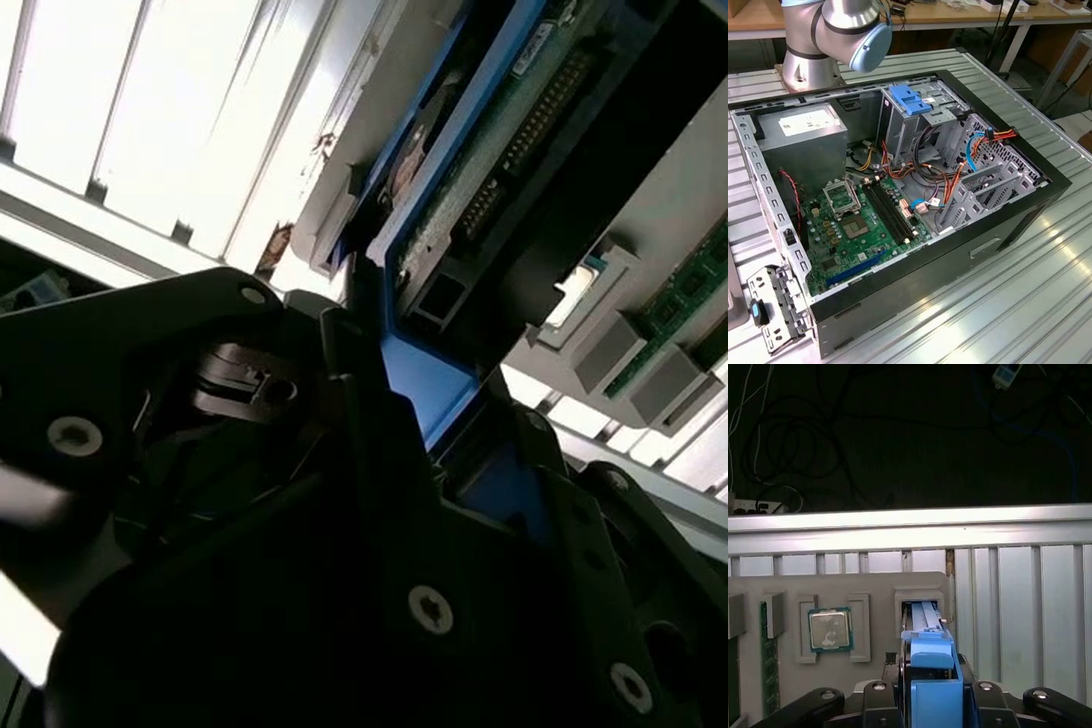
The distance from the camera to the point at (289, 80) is 23.5 centimeters.
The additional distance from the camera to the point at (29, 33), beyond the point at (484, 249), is 10.5 centimeters.
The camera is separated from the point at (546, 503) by 9.7 centimeters.
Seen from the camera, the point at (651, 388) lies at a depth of 28.9 centimeters.
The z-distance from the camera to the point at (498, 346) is 13.0 centimeters.
